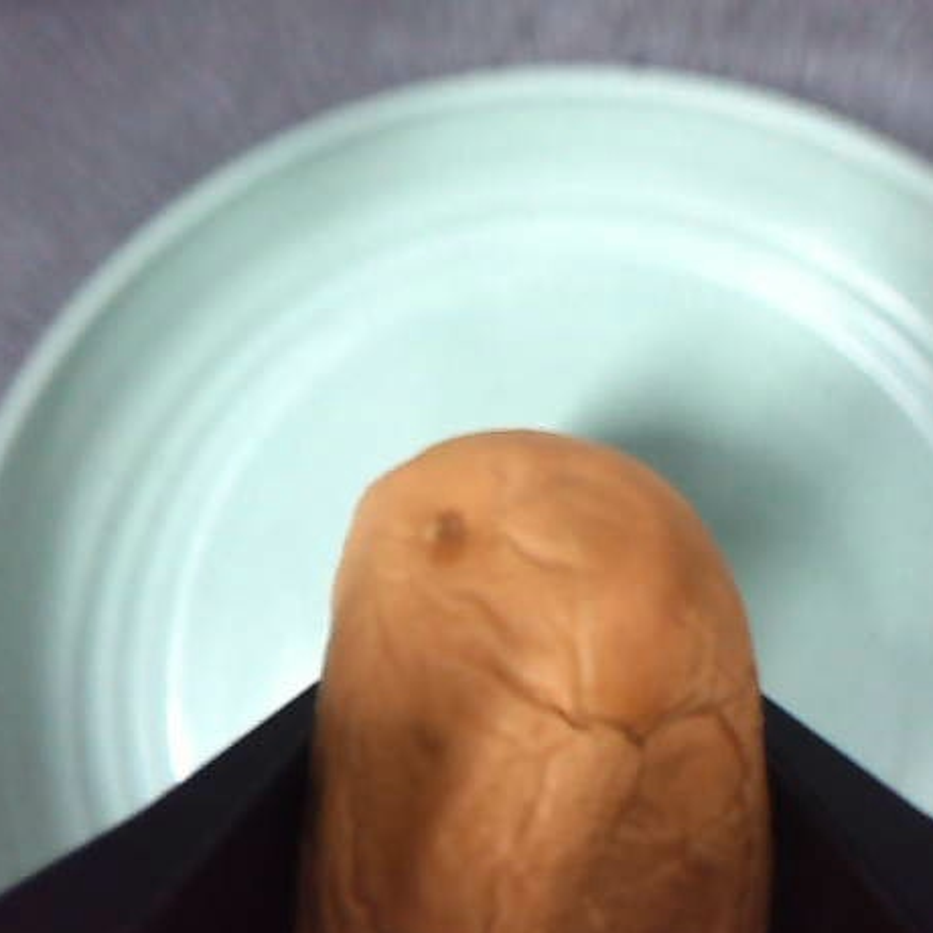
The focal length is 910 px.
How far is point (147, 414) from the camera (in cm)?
16.6
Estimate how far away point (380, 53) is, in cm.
18.5
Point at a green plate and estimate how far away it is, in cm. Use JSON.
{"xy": [698, 274], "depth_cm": 16.1}
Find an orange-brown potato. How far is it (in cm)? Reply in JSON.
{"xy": [540, 792], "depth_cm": 7.6}
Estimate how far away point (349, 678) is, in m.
0.088
